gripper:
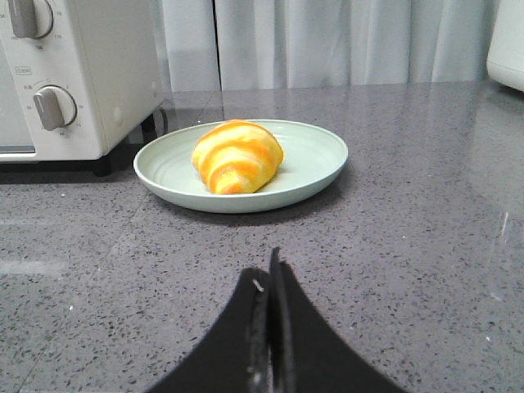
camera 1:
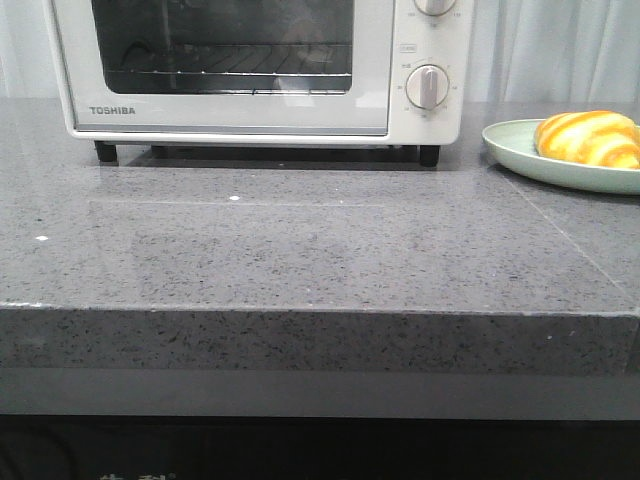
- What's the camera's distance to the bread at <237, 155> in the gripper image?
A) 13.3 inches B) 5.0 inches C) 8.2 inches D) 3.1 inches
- A
